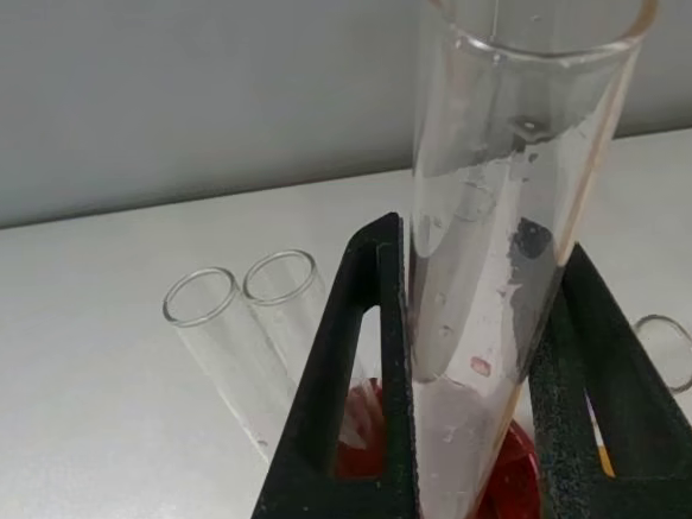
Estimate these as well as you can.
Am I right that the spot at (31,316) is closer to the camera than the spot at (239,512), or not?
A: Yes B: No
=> B: No
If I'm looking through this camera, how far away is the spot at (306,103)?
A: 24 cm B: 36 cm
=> B: 36 cm
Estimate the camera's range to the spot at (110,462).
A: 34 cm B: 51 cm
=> A: 34 cm
